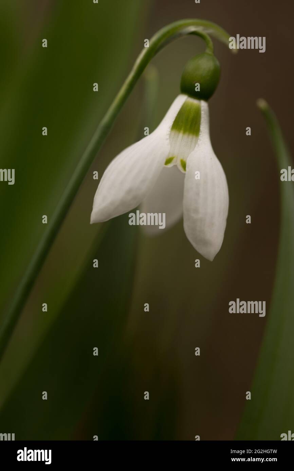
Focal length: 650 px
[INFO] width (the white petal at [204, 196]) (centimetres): 0.6
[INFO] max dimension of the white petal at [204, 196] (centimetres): 2.2
